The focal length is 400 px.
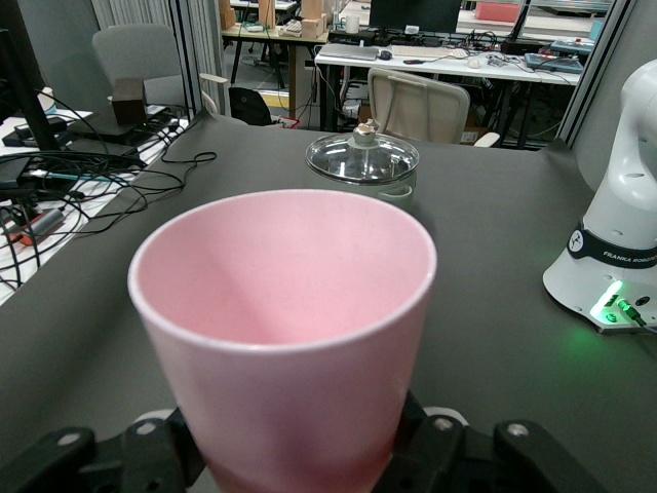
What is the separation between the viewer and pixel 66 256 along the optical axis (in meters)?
0.75

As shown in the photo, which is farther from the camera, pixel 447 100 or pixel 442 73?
pixel 442 73

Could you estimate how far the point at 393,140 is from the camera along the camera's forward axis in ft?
2.82

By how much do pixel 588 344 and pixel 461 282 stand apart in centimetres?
22.4

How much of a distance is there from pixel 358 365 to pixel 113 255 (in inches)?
31.54

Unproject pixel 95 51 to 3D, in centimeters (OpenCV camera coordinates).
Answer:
(-109.2, -92.1, 182.5)

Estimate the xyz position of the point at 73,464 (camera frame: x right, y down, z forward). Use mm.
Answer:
(-63, 52, 96)

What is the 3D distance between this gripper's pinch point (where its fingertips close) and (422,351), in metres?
0.48

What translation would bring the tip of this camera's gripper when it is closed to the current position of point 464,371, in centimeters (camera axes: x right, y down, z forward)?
(20.8, 11.8, 42.7)

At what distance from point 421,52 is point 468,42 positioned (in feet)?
1.57

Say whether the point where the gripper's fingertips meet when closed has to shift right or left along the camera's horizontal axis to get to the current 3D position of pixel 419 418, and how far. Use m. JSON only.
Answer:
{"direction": "right", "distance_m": 0.036}

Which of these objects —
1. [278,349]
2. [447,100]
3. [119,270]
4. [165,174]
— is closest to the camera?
[278,349]

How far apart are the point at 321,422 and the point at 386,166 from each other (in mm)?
730

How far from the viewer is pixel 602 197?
0.61 m

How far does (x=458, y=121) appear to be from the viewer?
144.9 cm

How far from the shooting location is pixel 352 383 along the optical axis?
0.08m

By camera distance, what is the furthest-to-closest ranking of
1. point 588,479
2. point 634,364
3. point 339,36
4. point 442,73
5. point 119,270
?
point 339,36
point 442,73
point 119,270
point 634,364
point 588,479

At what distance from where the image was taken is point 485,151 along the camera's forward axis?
4.036 feet

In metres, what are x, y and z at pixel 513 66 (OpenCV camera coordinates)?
(1.013, -1.026, 2.194)

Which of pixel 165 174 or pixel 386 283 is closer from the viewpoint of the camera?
pixel 386 283

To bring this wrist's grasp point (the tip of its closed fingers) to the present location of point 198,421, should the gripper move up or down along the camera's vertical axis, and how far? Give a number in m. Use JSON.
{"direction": "up", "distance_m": 0.022}

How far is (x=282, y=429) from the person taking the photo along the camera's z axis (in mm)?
82

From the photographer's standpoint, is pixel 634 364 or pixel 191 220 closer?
pixel 191 220

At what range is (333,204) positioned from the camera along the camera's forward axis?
131 mm

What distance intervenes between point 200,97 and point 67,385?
982 mm

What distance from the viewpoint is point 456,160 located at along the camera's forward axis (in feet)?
3.82

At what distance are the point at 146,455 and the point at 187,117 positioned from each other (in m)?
1.36
